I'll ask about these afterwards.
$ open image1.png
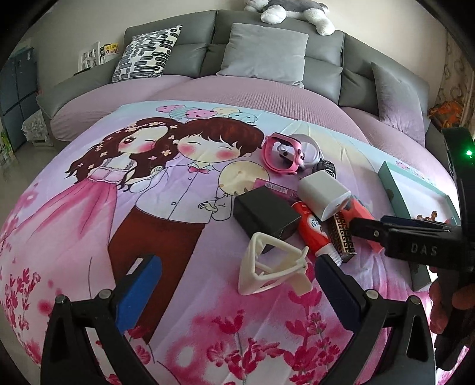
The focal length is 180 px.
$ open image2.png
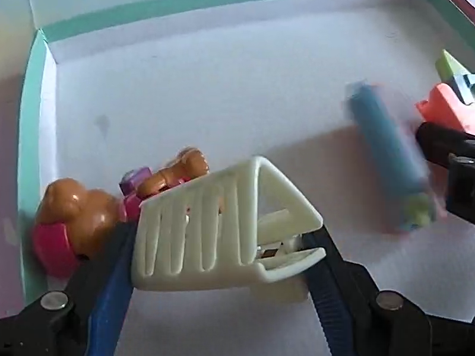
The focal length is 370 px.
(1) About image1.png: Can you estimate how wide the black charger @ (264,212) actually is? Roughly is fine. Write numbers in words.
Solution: five centimetres
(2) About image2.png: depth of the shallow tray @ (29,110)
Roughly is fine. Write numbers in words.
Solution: seventeen centimetres
